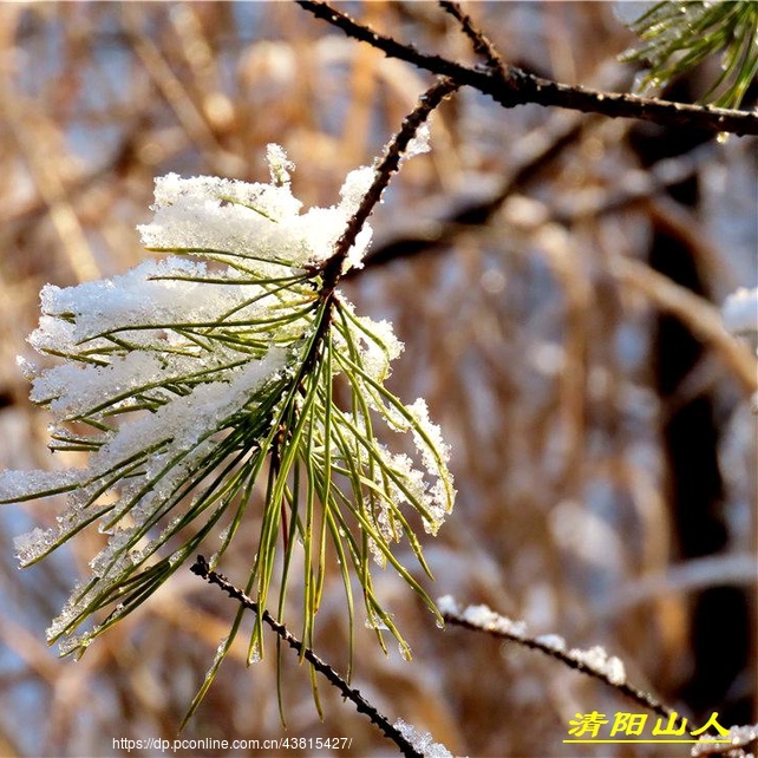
<question>How much is the distance from the dark tree branch at pixel (308, 657) to the thin twig at pixel (566, 660)?</question>
<answer>About 3.4 inches.</answer>
<question>If I'm looking through this camera, how far away is the snow-covered twig at pixel (550, 647)?</question>
<answer>About 15.5 inches.</answer>
<question>Less than 30 inches from the camera: is that where the dark tree branch at pixel (308, 657) is?</question>
<answer>Yes.</answer>
<question>Camera distance of the thin twig at pixel (566, 660)?</question>
<answer>About 15.3 inches.</answer>
<question>what is distance of the surface at (174, 359) to the camera</question>
<answer>About 13.9 inches.</answer>
<question>So how far is the surface at (294, 374) from the snow-covered twig at pixel (550, 647)?</question>
<answer>About 4.2 inches.</answer>
<question>Distance of the surface at (143, 446) from the lens?</question>
<answer>About 13.2 inches.</answer>
